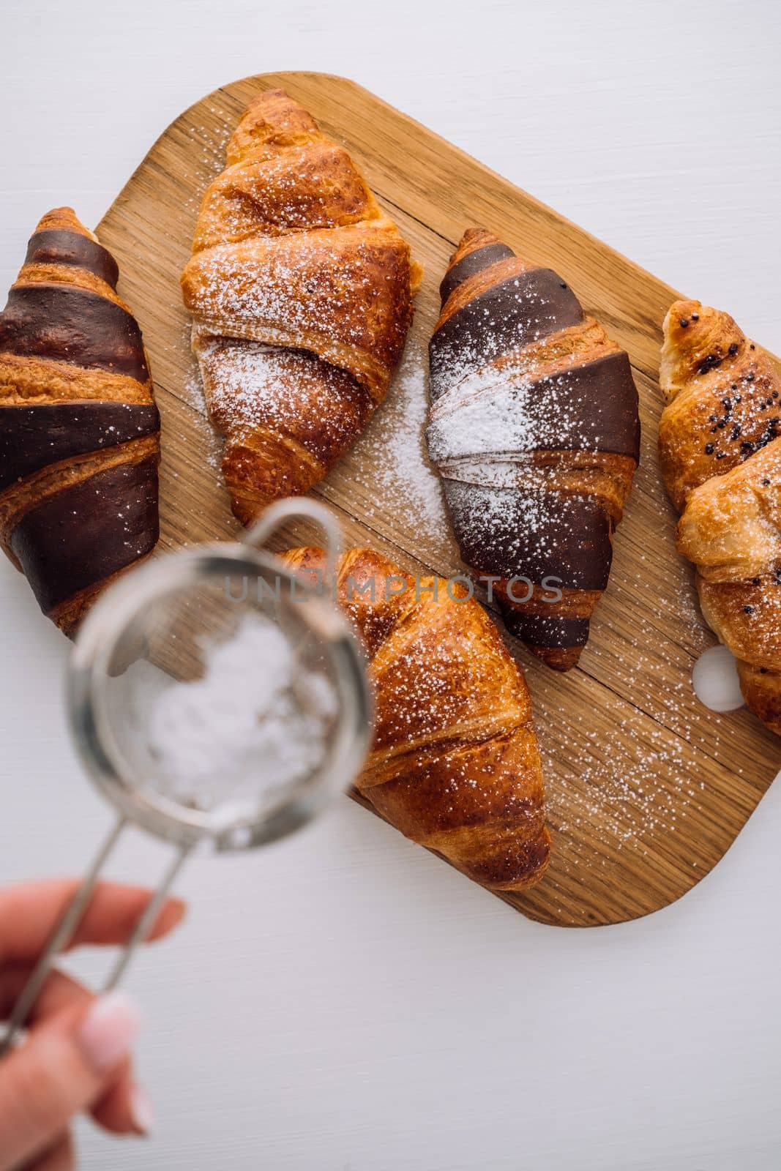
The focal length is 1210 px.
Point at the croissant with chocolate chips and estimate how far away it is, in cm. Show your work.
Pixel: (532, 439)
Edges: (493, 236), (567, 667)
Size in pixels = √((567 − 493)² + (667 − 236)²) = 437 px
Physical size ≈ 14.5 cm
Distance from the camera = focal length × physical size / size in pixels = 1210 × 14.5 / 437 = 40.1 cm
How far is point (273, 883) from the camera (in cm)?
43.4
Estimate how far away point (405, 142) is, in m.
0.42
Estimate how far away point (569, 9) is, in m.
0.45
